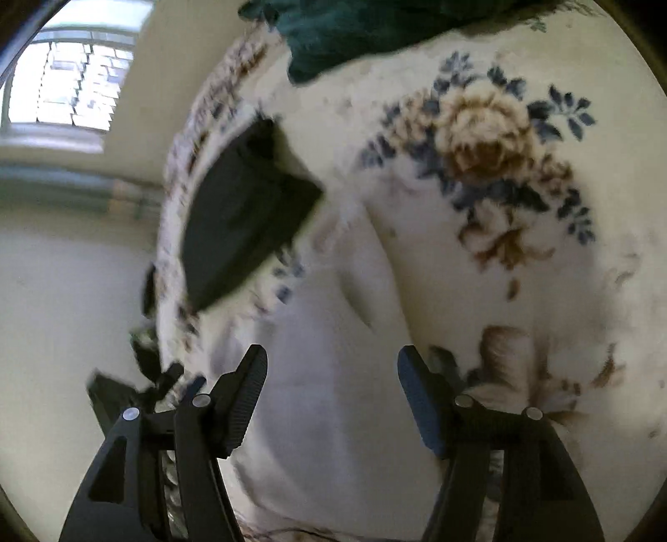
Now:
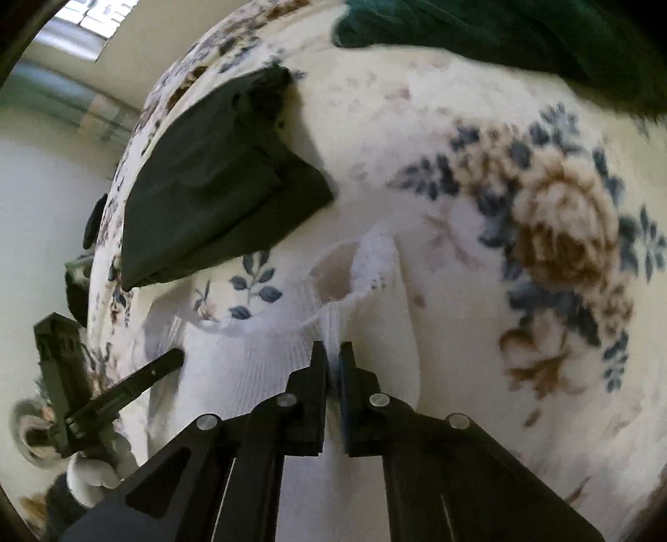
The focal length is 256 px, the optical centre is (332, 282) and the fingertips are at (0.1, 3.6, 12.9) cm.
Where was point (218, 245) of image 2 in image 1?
[256, 249]
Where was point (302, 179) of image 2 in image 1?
[300, 187]
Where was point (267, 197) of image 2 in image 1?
[281, 205]
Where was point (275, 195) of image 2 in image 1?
[286, 202]
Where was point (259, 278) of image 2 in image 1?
[289, 262]
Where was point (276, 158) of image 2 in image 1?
[278, 181]
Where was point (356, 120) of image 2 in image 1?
[322, 135]
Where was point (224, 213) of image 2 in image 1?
[254, 226]
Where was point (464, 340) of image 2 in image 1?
[430, 246]
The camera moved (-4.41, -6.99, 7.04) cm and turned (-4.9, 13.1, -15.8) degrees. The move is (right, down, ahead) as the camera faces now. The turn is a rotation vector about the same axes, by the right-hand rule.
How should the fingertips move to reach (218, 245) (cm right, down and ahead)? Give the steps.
Same point in image 1: (256, 249)
Lens distortion: small
Corrected for the turn = (256, 249) rotated by (4.9, -13.1, 15.8) degrees = (202, 192)
Disparity in y = 192 − 245 = -53 px
Pixels from centre = 192 − 282 = -90 px
Depth = (focal length × move down − pixels from centre × move ahead) / disparity = (256 × (-6.99) − (-90) × 7.04) / (-53) = (-1789.44 − (-633.6)) / (-53) = -1155.84 / (-53) = 21.8 cm
Right of the camera ≈ -10.5 cm
Down from the camera ≈ -3.4 cm
Offset = (right, down, depth) − fingertips = (-10.5, -3.4, 21.8) − (0.1, 3.6, 12.9) = (-10.6, -7.0, 8.9) cm
Between the fingers? no
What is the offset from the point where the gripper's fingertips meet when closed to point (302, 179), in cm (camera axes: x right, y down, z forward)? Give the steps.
Same point in image 1: (300, 187)
Lens distortion: small
Corrected for the turn = (300, 187) rotated by (4.9, -13.1, 15.8) degrees = (269, 142)
Disparity in y = 142 − 179 = -37 px
Pixels from centre = 142 − 282 = -140 px
Depth = (focal length × move down − pixels from centre × move ahead) / disparity = (256 × (-6.99) − (-140) × 7.04) / (-37) = (-1789.44 − (-985.6)) / (-37) = -803.84 / (-37) = 21.7 cm
Right of the camera ≈ -2.6 cm
Down from the camera ≈ -9.3 cm
Offset = (right, down, depth) − fingertips = (-2.6, -9.3, 21.7) − (0.1, 3.6, 12.9) = (-2.7, -12.9, 8.8) cm
Between the fingers? no
